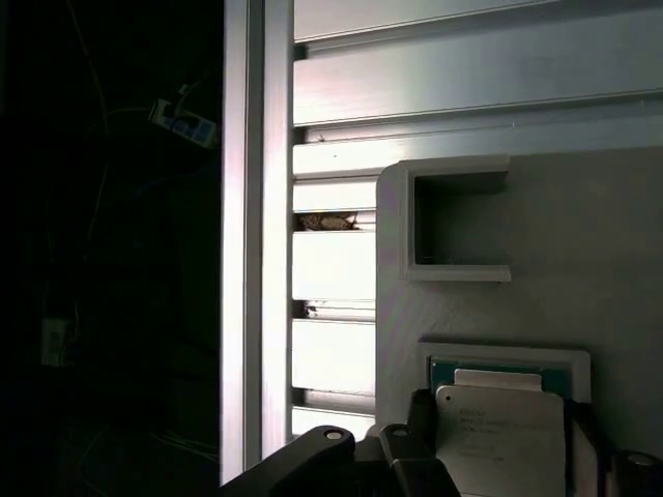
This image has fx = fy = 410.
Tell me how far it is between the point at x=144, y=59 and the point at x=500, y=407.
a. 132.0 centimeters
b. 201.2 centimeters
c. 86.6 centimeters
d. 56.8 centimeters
a.
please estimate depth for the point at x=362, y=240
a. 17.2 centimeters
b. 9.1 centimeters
a.
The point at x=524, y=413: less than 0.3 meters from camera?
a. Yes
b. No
a.
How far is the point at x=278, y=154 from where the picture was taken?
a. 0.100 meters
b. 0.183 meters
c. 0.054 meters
b.
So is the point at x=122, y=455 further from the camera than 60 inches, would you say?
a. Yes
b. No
b.
